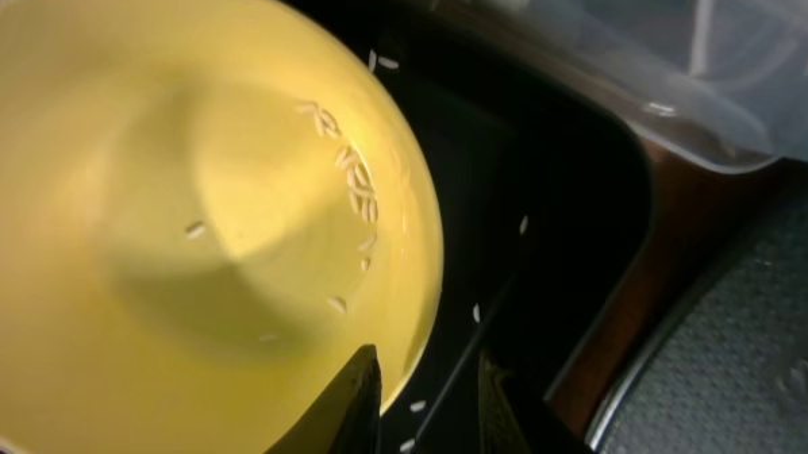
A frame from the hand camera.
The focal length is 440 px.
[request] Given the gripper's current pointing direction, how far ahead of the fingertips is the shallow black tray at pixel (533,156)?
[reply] 66mm
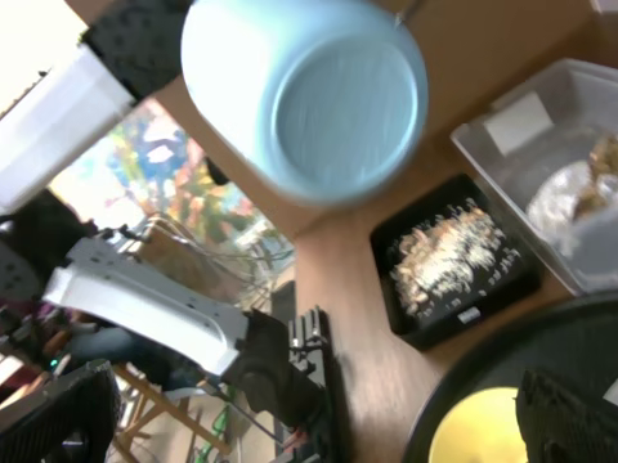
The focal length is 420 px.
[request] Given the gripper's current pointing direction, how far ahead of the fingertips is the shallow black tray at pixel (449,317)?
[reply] 324mm
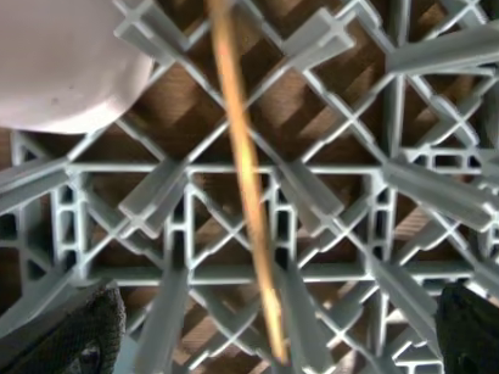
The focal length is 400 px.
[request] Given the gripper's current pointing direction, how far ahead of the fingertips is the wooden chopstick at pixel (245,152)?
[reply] 94mm
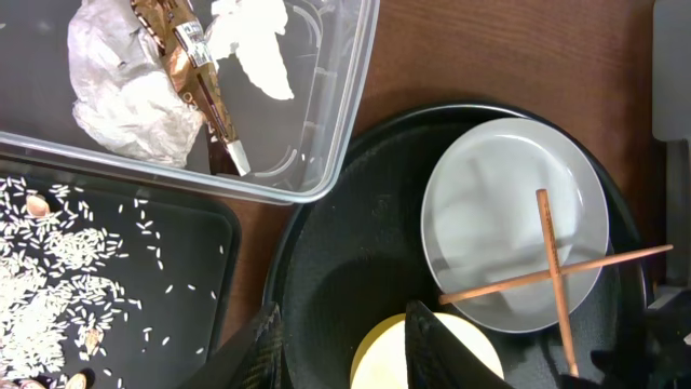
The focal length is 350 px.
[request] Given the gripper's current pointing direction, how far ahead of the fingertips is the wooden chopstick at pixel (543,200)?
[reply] 179mm
